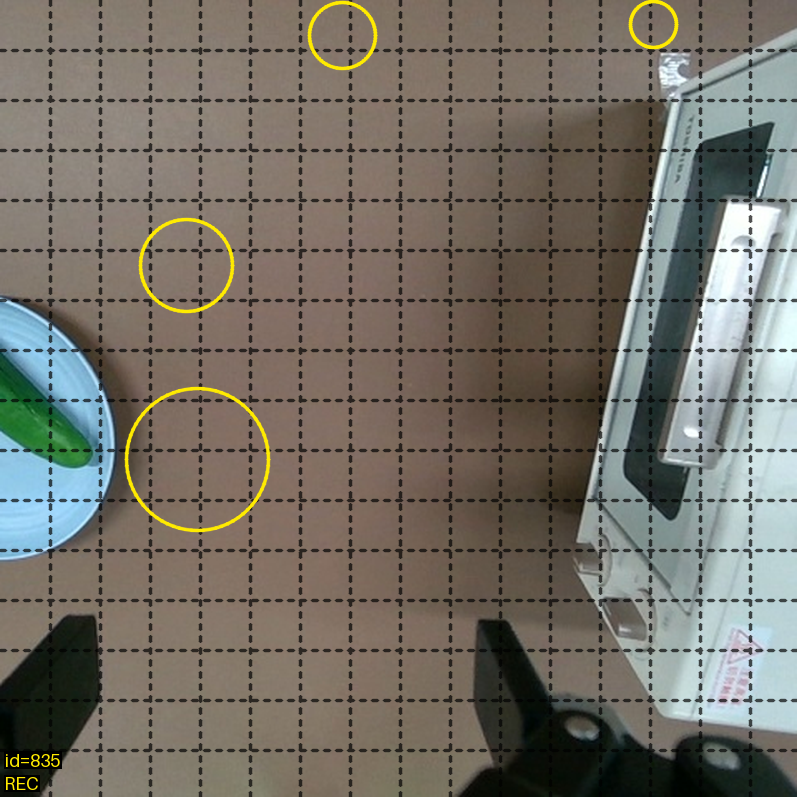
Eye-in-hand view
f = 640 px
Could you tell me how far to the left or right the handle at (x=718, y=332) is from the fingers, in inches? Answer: Right: 7.6 inches
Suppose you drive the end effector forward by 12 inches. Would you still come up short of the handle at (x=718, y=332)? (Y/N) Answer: N
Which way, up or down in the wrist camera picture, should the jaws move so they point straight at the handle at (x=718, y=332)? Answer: Up
